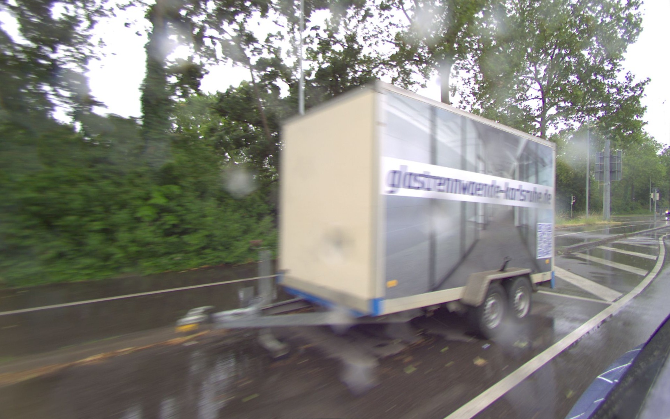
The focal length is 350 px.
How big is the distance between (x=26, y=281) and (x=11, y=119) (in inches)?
157

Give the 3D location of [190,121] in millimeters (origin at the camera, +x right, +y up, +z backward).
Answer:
(-3719, 2143, -9200)

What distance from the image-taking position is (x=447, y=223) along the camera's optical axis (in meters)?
3.86

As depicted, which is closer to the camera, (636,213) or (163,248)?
(163,248)

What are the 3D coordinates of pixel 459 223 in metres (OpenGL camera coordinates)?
(1.49, -0.21, -4.00)

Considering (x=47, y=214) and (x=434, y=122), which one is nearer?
(x=434, y=122)

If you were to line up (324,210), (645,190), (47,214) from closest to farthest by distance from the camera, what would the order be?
(324,210) → (47,214) → (645,190)

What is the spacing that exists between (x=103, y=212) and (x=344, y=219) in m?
5.62

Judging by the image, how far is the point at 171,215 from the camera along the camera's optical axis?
25.2 ft

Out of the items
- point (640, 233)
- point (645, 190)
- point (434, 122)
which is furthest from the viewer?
point (645, 190)

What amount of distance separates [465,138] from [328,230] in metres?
1.94

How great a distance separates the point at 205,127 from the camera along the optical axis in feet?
51.3

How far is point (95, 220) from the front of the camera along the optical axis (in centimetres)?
671

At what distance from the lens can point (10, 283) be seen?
18.7 feet

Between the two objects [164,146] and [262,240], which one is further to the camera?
[164,146]

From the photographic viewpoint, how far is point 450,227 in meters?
3.90

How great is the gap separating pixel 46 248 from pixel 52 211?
0.67 meters

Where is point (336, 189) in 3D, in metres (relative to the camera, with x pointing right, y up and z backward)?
(0.06, 0.17, -3.85)

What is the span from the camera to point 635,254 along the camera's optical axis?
11317 mm

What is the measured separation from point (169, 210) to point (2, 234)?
293cm

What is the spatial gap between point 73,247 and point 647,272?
12.7 m

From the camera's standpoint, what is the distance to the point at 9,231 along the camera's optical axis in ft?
18.9

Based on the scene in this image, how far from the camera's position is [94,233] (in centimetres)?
746
